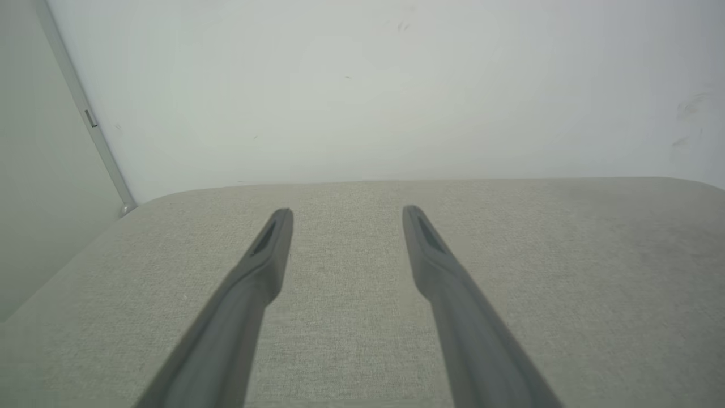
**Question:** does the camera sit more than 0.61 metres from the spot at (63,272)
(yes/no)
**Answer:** No

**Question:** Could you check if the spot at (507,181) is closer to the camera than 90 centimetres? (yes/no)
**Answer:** Yes

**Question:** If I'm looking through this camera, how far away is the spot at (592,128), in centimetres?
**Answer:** 64.2 centimetres

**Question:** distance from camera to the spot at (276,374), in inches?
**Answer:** 8.1 inches

